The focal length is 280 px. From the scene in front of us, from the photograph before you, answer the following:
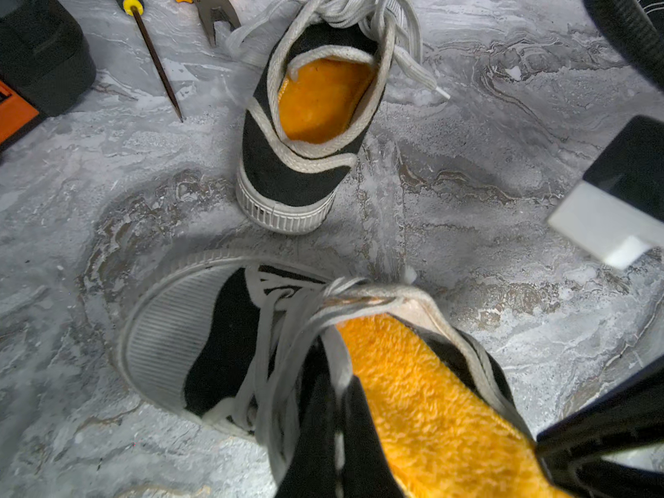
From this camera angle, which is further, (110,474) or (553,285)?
(553,285)

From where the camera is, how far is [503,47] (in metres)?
0.306

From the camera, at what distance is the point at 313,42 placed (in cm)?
18.6

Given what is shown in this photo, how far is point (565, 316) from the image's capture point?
255mm

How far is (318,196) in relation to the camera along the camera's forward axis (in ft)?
0.597

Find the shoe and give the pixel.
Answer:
(173, 327)

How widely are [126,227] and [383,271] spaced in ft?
0.636

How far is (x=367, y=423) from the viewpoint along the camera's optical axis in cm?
7.3

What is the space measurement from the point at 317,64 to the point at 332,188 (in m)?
0.085

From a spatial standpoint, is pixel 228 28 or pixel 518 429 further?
pixel 228 28

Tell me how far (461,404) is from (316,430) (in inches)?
4.20

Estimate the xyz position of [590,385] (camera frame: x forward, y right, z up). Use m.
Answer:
(0.247, 0.232, -0.114)

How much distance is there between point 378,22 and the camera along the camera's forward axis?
172 millimetres

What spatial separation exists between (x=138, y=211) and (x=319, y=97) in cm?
15.2

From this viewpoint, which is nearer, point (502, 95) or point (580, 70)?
point (502, 95)

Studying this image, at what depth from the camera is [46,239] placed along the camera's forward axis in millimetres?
192

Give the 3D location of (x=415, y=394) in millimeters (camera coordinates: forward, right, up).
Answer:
(139, 41, -66)

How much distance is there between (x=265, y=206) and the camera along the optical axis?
181 millimetres
